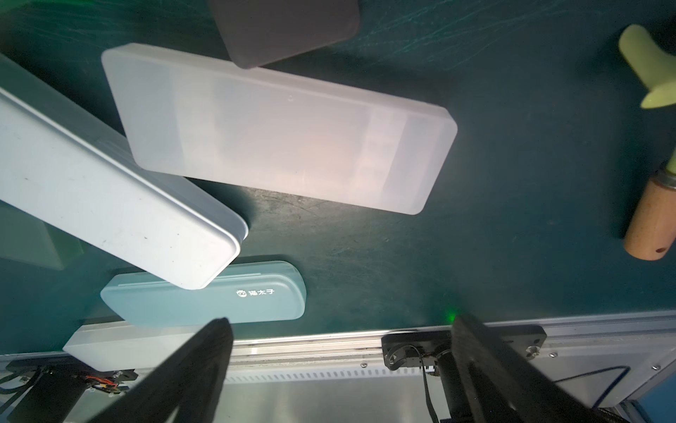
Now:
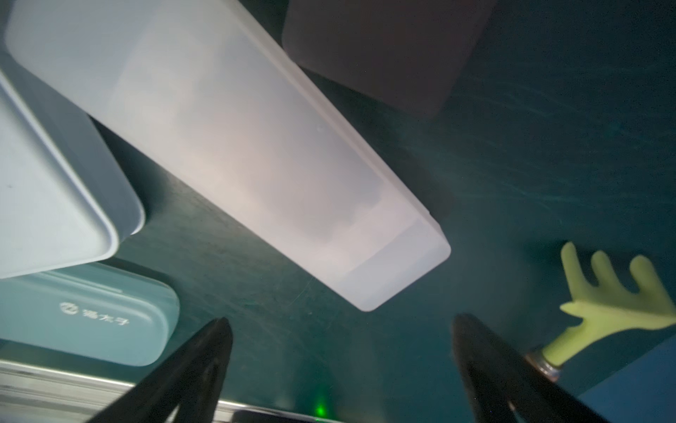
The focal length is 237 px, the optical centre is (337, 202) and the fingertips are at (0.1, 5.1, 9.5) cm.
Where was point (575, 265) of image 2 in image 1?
[647, 48]
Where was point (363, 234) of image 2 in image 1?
[374, 153]
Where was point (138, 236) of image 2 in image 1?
[249, 237]
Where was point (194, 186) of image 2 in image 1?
[257, 186]
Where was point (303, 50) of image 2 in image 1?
[246, 56]
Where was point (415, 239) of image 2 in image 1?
[418, 132]
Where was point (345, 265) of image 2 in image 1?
[376, 185]
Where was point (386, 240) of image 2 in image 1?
[395, 148]
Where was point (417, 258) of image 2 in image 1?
[432, 148]
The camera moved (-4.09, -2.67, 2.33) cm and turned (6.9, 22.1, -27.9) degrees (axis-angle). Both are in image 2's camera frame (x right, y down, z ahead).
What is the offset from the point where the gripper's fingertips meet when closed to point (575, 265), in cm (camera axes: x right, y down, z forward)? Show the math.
Match in image 1: (647, 48)
Lens distortion: small
Corrected for the turn = (647, 48) rotated by (-6.9, -22.1, 27.9) degrees = (489, 214)
Parallax in x = 489 - 575 = -86 px
Pixels from centre = 489 - 337 = 152 px
Depth = (focal length × move right - pixels from centre × move ahead) / parallax = (237 × (-4.09) - 152 × 2.33) / (-86) = (-969.33 - 354.16) / (-86) = -1323.49 / (-86) = 15.4 cm
Right of the camera ≈ 15.5 cm
Down from the camera ≈ 3.8 cm
Offset = (right, down, depth) - fingertips = (15.5, 3.8, 15.4) - (0.1, 5.1, 9.5) = (15.4, -1.3, 5.9) cm
Would the fingertips close on that exact spot? no
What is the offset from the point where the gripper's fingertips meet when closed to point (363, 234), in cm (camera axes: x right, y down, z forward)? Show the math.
Match in image 1: (374, 153)
Lens distortion: small
Corrected for the turn = (374, 153) rotated by (-6.9, -22.1, 27.9) degrees = (297, 182)
Parallax in x = 297 - 363 = -66 px
Pixels from centre = 297 - 337 = -40 px
Depth = (focal length × move right - pixels from centre × move ahead) / parallax = (237 × (-4.09) - (-40) × 2.33) / (-66) = (-969.33 - (-93.2)) / (-66) = -876.13 / (-66) = 13.3 cm
Right of the camera = (x - centre x) × depth / focal length = (363 - 337) × 13.3 / 237 = 1.5 cm
Down from the camera = (y - centre y) × depth / focal length = (234 - 202) × 13.3 / 237 = 1.8 cm
Offset = (right, down, depth) - fingertips = (1.5, 1.8, 13.3) - (0.1, 5.1, 9.5) = (1.4, -3.3, 3.8) cm
Would the fingertips close on that exact spot? no
